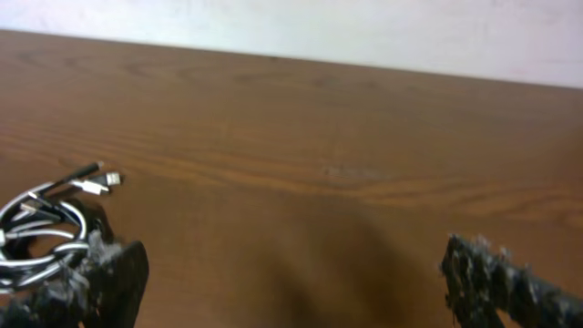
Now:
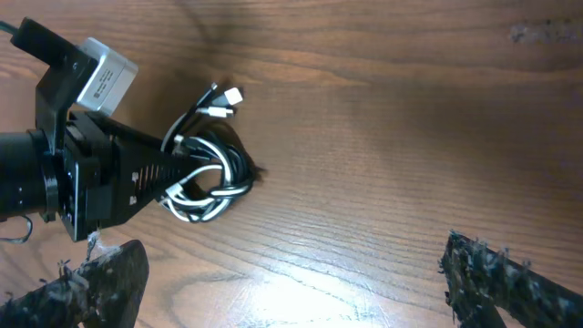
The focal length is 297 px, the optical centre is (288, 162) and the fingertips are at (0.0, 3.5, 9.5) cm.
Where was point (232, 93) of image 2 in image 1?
[113, 176]
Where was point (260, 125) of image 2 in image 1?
[133, 205]
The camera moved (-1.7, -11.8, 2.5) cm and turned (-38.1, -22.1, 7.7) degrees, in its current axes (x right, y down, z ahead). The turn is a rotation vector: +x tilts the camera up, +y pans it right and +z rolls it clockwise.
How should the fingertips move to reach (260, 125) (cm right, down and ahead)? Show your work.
In image 1: (133, 205)
Lens distortion: small
With the camera's turn undone = (133, 205) rotated by (38.1, 22.1, -7.7) degrees = (247, 11)
Disparity in y = 11 − 125 = -114 px
Pixels from centre = 11 − 162 = -151 px
Depth = (focal length × move down − pixels from centre × move ahead) / disparity = (297 × (-11.8) − (-151) × 2.5) / (-114) = (-3504.6 − (-377.5)) / (-114) = -3127.1 / (-114) = 27.4 cm
Right of the camera = (x − centre x) × depth / focal length = (260 − 288) × 27.4 / 297 = -2.6 cm
Down from the camera = (y − centre y) × depth / focal length = (125 − 162) × 27.4 / 297 = -3.4 cm
Offset = (right, down, depth) − fingertips = (-2.6, -3.4, 27.4) − (0.0, 3.5, 9.5) = (-2.6, -6.9, 17.9) cm
Between the fingers? no
